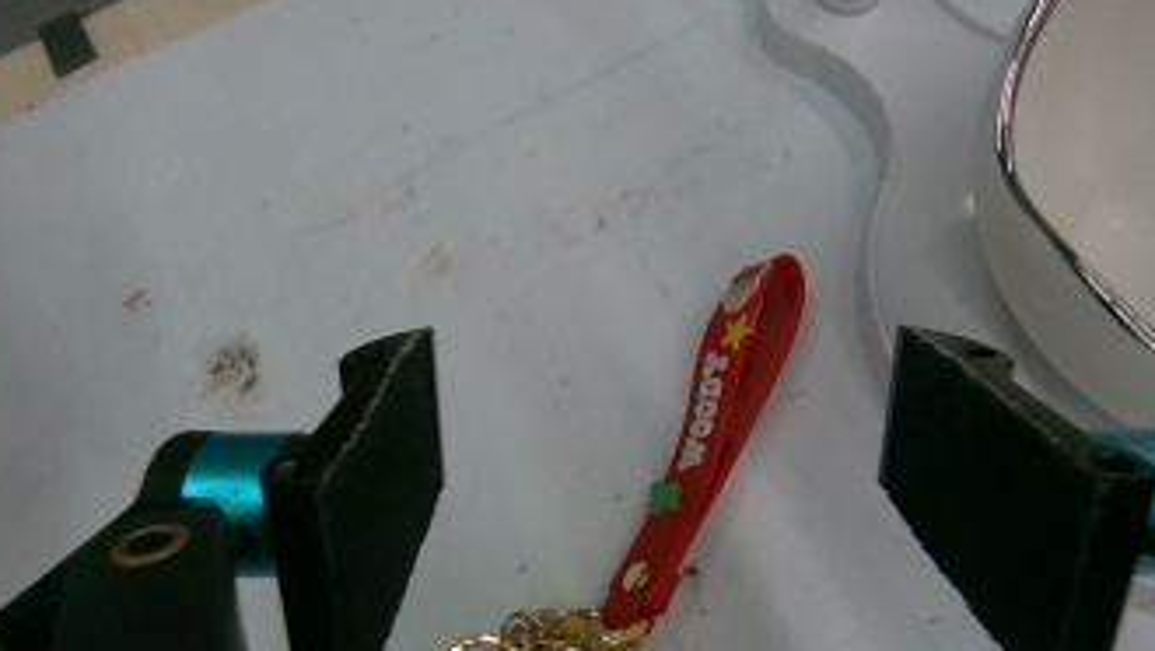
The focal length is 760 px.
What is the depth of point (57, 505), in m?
0.228
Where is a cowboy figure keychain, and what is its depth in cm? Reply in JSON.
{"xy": [561, 649], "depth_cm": 17.0}
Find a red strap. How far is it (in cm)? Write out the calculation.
Position in the image: (757, 316)
Endpoints: (633, 625), (781, 255)
Apparent span = √((781 − 633)² + (625 − 255)²) = 399 px
Physical span ≈ 10.4 cm
Depth = focal length × physical span ÷ apparent span = 760 × 10.4 ÷ 399 = 19.8 cm
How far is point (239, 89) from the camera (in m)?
0.308
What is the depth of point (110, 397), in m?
0.245
